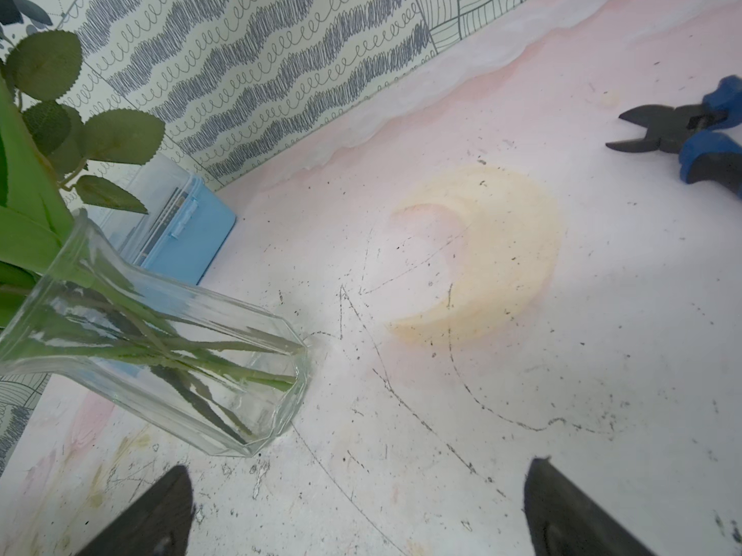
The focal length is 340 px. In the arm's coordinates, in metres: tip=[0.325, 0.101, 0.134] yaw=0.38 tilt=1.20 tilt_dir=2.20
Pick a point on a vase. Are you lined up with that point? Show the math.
Vase: at (189, 355)
Spot straight below the gripper: (481, 525)
Offset right in the picture ~ -0.144 m
Offset up in the picture ~ 0.087 m
Picture right, in the arm's axes = (cos(yaw), sin(yaw)) = (cos(0.38), sin(0.38)) = (0.929, 0.371)
Picture up, in the arm's axes = (-sin(yaw), cos(yaw)) = (-0.371, 0.929)
Move = offset right * picture right + offset up * picture up = -0.144 * (0.929, 0.371) + 0.087 * (-0.371, 0.929) = (-0.166, 0.027) m
New position = tip + move = (0.325, 0.101) + (-0.166, 0.027) = (0.159, 0.128) m
Distance to move = sqrt((-0.166)**2 + 0.027**2) = 0.168 m
Lined up (within 0.02 m)? 0.168 >= 0.02, so no
